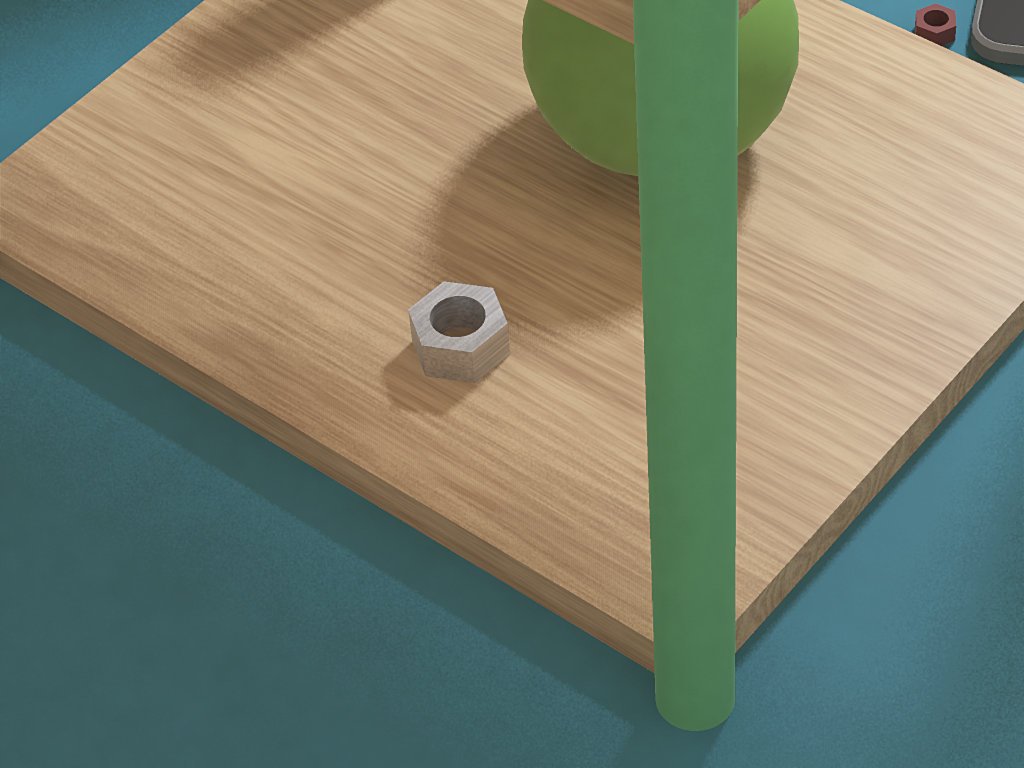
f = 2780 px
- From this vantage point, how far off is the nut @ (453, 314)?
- The depth of the nut @ (453, 314) is 0.813 m.
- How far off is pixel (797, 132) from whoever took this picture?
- The camera sees pixel (797, 132) at a depth of 0.864 m.
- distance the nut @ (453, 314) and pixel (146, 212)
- The 3D distance between the nut @ (453, 314) and pixel (146, 212) comes to 0.110 m.
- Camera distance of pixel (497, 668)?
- From where the picture was taken, pixel (497, 668) is about 0.753 m away.
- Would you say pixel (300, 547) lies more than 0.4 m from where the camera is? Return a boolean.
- true
